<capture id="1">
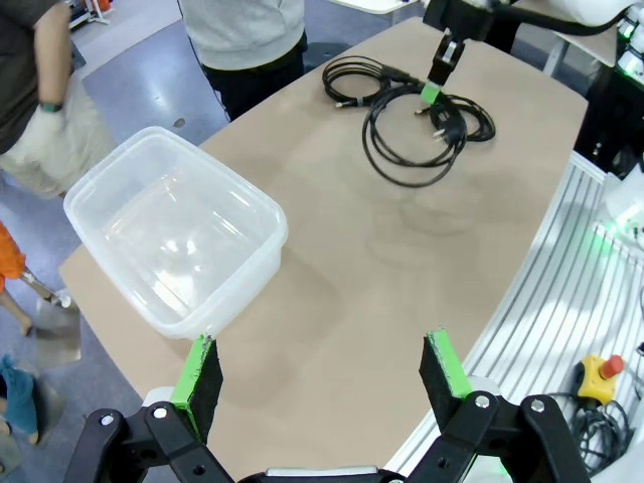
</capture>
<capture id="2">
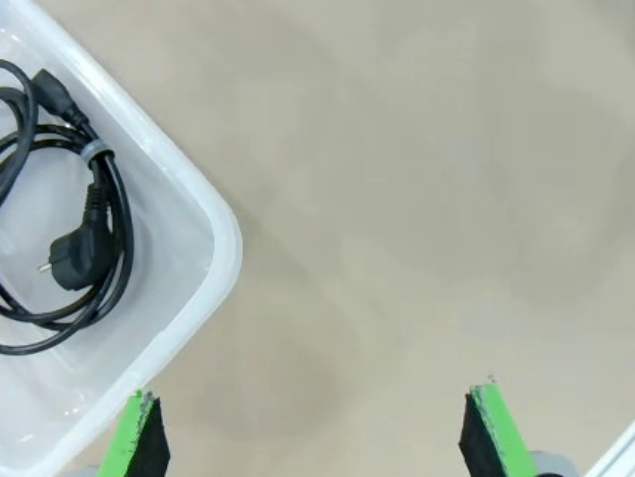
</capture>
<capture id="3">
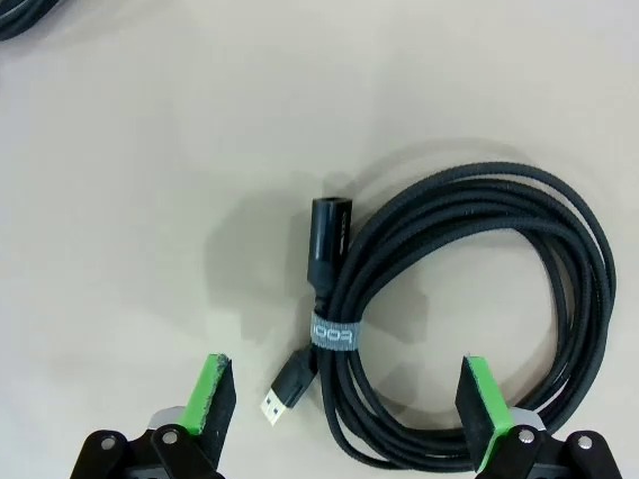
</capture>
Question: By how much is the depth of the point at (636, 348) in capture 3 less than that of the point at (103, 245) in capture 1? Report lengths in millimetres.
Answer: 366mm.

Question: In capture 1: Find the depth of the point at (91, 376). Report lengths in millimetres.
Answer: 1301mm.

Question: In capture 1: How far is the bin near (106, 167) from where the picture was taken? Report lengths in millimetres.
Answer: 504mm.

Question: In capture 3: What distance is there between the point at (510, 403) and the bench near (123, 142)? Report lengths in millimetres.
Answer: 210mm.

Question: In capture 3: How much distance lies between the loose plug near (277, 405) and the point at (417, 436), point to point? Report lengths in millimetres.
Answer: 65mm.

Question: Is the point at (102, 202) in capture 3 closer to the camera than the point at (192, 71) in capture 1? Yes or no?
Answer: Yes.

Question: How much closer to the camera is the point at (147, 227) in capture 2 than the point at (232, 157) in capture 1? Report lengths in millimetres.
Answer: 289mm.

